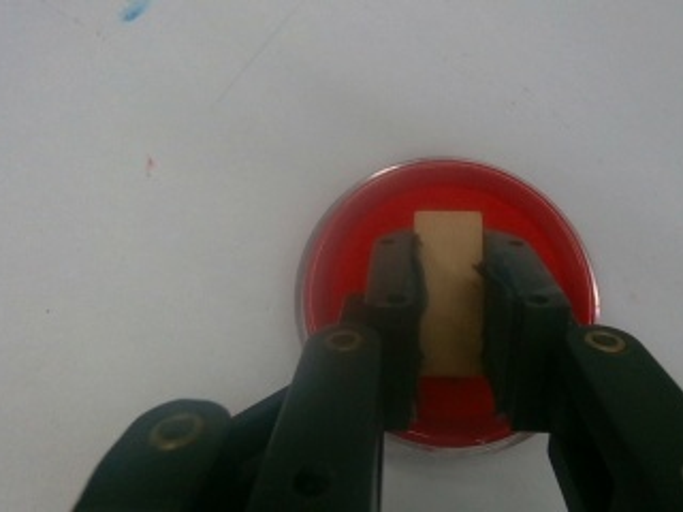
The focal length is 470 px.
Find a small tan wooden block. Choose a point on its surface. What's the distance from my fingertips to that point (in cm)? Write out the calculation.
Where the fingertips would meet: pixel (445, 282), depth ≈ 11.2 cm
Small tan wooden block: pixel (449, 229), depth ≈ 9.8 cm
Ahead = object depth - fingertip depth = 9.8 - 11.2 = -1.4 cm
Right of the fingertips ≈ 0.0 cm
Down from the fingertips ≈ -1.2 cm
Distance = √(ahead² + right² + down²) = √((-1.4)² + 0.0² + (-1.2)²) = 1.8 cm
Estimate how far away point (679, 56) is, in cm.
16.6
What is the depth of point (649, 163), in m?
0.15
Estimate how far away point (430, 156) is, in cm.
14.9
